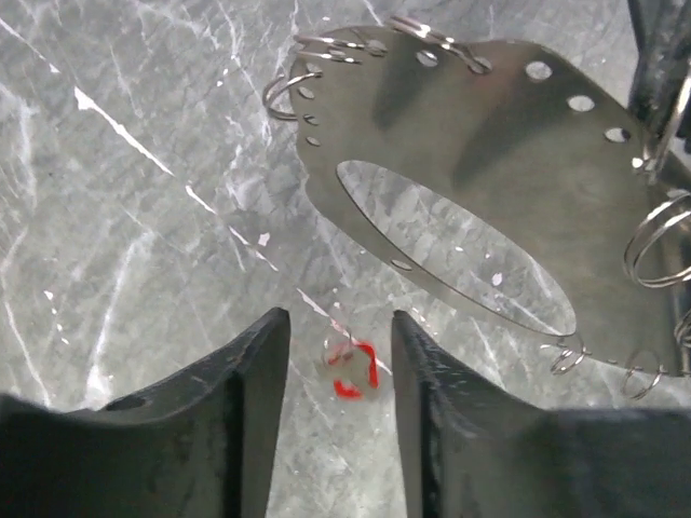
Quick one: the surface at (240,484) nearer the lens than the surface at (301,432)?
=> yes
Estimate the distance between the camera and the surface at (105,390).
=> 10.1 inches
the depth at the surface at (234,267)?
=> 11.0 inches
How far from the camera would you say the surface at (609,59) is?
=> 13.0 inches
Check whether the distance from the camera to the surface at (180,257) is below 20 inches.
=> yes
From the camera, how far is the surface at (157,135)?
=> 12.2 inches
